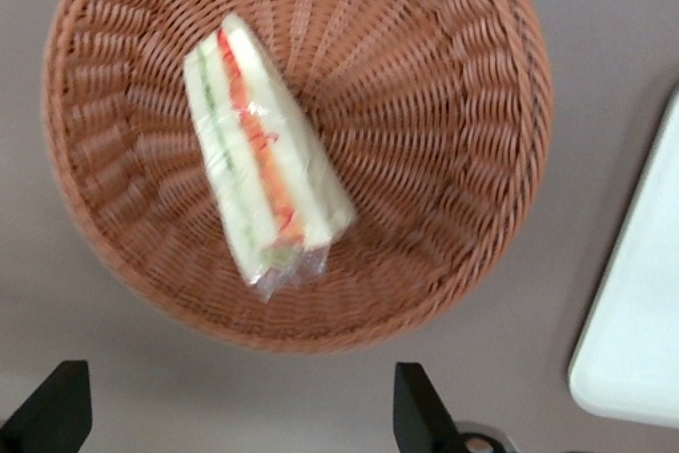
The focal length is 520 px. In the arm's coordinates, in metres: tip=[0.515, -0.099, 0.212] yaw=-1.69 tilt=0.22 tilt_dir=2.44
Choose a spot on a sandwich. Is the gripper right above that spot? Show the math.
Sandwich: at (261, 163)
Going straight down, the gripper lands at: (280, 251)
Offset right in the image: about -0.012 m
Offset up in the image: about 0.036 m
Image right, in the arm's axes = (cos(yaw), sin(yaw)) = (cos(-1.69), sin(-1.69)) = (-0.119, -0.993)
Image up, in the arm's axes = (-sin(yaw), cos(yaw)) = (0.993, -0.119)
Move = offset right * image right + offset up * image up = -0.012 * (-0.119, -0.993) + 0.036 * (0.993, -0.119) = (0.037, 0.008) m
New position = tip + move = (0.515, -0.099) + (0.037, 0.008) = (0.552, -0.091) m
Distance to move = sqrt(0.037^2 + 0.008^2) = 0.038 m
Lined up (within 0.02 m)? 0.038 >= 0.02, so no
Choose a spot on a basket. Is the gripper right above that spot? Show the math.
Basket: at (414, 37)
Going straight down, the gripper lands at: (280, 251)
Offset right in the image: about 0.069 m
Offset up in the image: about 0.092 m
Image right, in the arm's axes = (cos(yaw), sin(yaw)) = (cos(-1.69), sin(-1.69)) = (-0.119, -0.993)
Image up, in the arm's axes = (-sin(yaw), cos(yaw)) = (0.993, -0.119)
Move = offset right * image right + offset up * image up = 0.069 * (-0.119, -0.993) + 0.092 * (0.993, -0.119) = (0.083, -0.079) m
New position = tip + move = (0.515, -0.099) + (0.083, -0.079) = (0.598, -0.178) m
Distance to move = sqrt(0.083^2 + (-0.079)^2) = 0.115 m
Lined up (within 0.02 m)? 0.115 >= 0.02, so no
